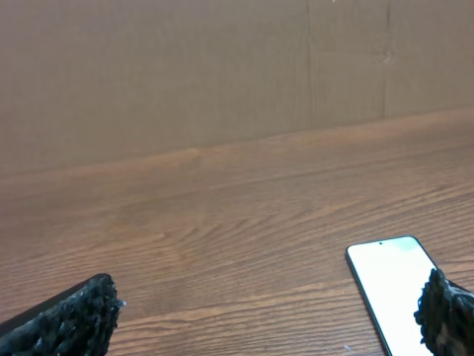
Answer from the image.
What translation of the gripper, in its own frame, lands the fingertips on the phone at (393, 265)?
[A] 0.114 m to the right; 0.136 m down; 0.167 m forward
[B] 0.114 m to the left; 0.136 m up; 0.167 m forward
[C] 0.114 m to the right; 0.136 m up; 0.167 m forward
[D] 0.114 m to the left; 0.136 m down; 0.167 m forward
A
